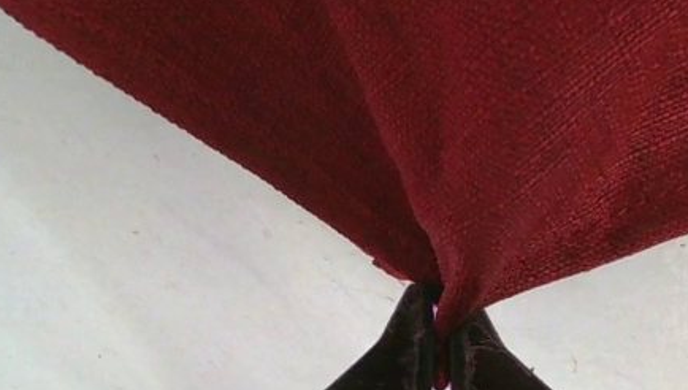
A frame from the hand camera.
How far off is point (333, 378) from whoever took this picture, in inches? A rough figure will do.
8 inches
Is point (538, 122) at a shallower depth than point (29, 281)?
yes
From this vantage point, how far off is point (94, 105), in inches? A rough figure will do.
6 inches
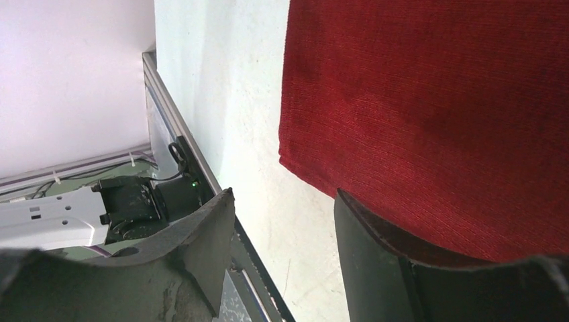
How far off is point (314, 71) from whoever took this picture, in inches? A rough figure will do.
7 inches
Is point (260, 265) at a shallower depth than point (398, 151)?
no
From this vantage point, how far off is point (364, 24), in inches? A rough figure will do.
6 inches
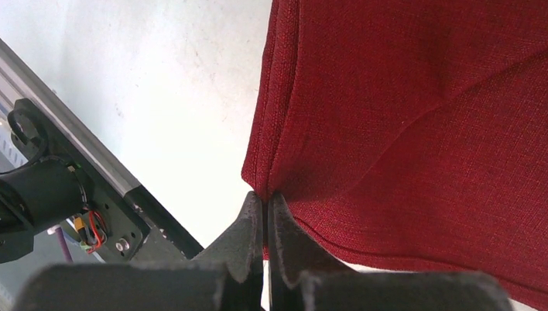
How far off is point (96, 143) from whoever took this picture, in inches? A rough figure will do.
13 inches
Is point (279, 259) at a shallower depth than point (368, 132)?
yes
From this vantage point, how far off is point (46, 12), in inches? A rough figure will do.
11 inches
